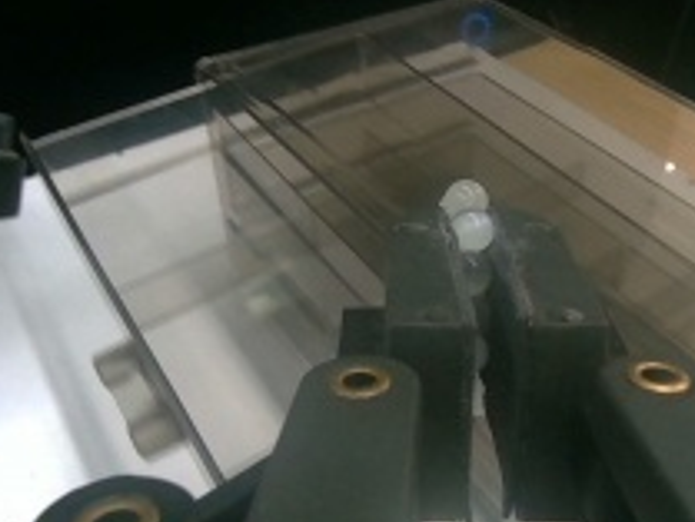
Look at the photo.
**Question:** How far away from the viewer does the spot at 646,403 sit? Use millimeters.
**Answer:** 69 mm.

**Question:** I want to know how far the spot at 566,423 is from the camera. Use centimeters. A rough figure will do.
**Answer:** 8 cm.

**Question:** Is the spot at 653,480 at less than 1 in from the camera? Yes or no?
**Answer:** No.

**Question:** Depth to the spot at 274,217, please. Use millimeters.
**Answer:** 284 mm.

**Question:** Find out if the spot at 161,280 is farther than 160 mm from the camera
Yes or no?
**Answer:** Yes.

